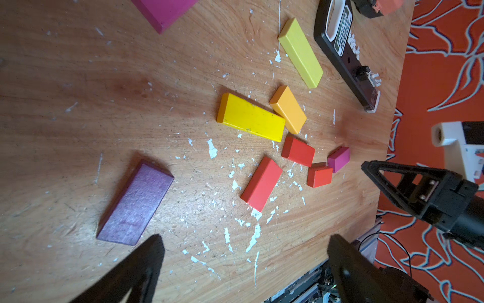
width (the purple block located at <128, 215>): 1.1 inches
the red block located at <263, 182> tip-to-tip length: 2.3 inches
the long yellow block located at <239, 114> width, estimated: 1.1 inches
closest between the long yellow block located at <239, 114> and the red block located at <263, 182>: the long yellow block
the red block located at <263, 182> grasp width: 1.3 inches
